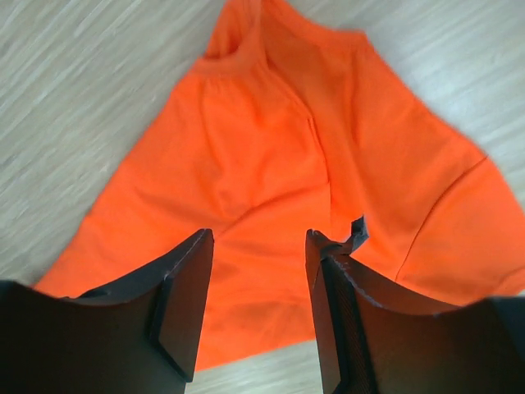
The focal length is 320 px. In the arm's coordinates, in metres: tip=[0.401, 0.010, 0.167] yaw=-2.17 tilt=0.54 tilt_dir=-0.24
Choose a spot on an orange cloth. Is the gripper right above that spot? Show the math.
Orange cloth: pixel (290, 133)
Going straight down, the gripper lands at: (295, 156)
Offset right in the image ≈ -0.004 m
Offset up in the image ≈ 0.020 m
Image right, in the arm's axes = (cos(yaw), sin(yaw)) = (cos(-2.17), sin(-2.17)) = (-0.564, -0.826)
Image up, in the arm's axes = (-sin(yaw), cos(yaw)) = (0.826, -0.564)
Move = offset right × image right + offset up × image up = -0.004 × (-0.564, -0.826) + 0.020 × (0.826, -0.564) = (0.019, -0.008) m
Goal = tip + move = (0.401, 0.010) + (0.019, -0.008) = (0.420, 0.002) m
Distance to move = √(0.019² + (-0.008)²) = 0.021 m
Lined up (within 0.02 m)? 0.021 ≥ 0.02, so no
